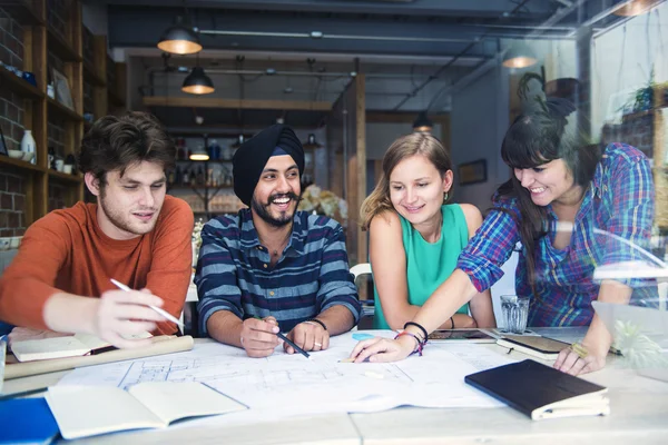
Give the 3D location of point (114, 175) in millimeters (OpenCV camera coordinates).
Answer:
(-539, -116, 1349)

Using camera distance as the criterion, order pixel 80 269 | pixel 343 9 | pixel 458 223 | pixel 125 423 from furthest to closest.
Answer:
1. pixel 343 9
2. pixel 458 223
3. pixel 80 269
4. pixel 125 423

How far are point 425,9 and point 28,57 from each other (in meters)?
3.20

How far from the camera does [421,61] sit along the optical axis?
6547 millimetres

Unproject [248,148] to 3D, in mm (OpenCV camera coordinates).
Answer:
(-261, -227, 1685)

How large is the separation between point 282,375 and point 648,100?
119cm

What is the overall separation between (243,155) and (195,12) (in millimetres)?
4260

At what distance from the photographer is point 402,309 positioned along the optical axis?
1.68 m

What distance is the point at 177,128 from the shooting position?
794 centimetres

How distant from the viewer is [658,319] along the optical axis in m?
1.10

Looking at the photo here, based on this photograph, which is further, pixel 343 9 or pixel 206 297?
pixel 343 9

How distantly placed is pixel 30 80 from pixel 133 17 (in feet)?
8.13

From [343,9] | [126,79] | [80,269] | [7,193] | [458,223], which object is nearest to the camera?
[80,269]

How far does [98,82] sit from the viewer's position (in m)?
5.05

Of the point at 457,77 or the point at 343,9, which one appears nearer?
the point at 343,9

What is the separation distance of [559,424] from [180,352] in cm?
81

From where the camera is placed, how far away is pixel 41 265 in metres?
1.19

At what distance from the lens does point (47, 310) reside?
3.29 ft

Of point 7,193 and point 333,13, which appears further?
point 333,13

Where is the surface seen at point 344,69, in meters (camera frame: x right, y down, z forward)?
(0.13, -1.87, 6.74)

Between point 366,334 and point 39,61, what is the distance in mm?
3174

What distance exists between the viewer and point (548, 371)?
973 mm

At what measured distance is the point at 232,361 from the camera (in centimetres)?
116
